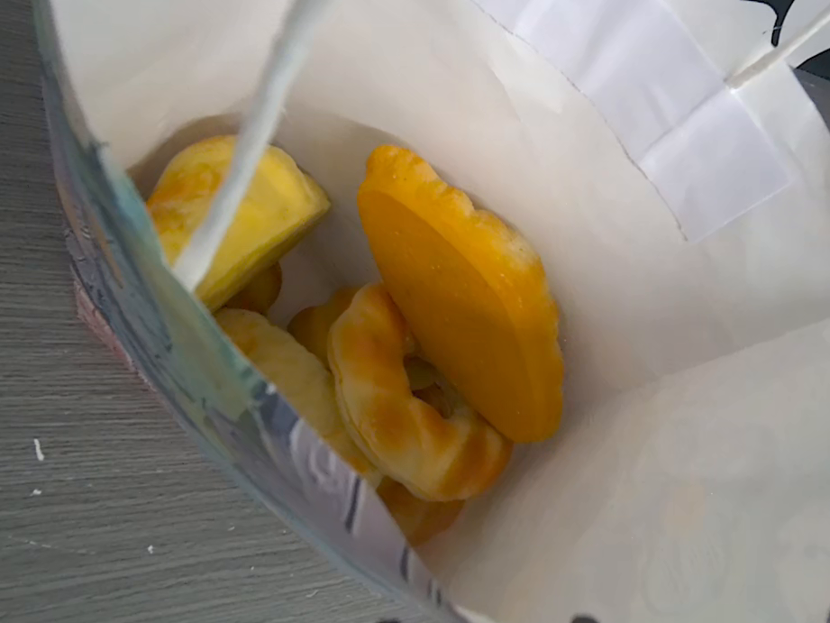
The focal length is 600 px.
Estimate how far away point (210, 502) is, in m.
0.316
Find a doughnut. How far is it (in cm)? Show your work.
Pixel: (449, 457)
Endpoints: (335, 323), (475, 494)
Size in the image = √((475 - 335)² + (494 - 323)²) = 221 px
True size ≈ 8.9 cm
Distance from the camera = focal length × true size / size in the image = 600 × 8.9 / 221 = 24.2 cm
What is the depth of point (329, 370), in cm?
25.5
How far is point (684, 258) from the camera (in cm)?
21.7
